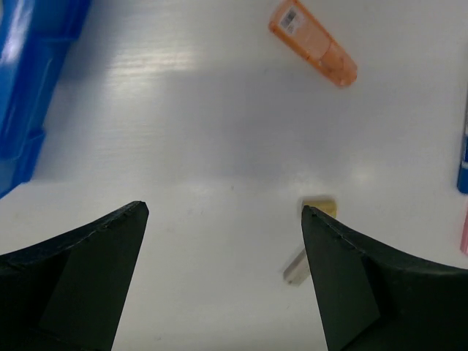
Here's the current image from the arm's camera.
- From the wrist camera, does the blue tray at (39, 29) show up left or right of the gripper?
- Left.
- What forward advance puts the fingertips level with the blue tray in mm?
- ~78 mm.
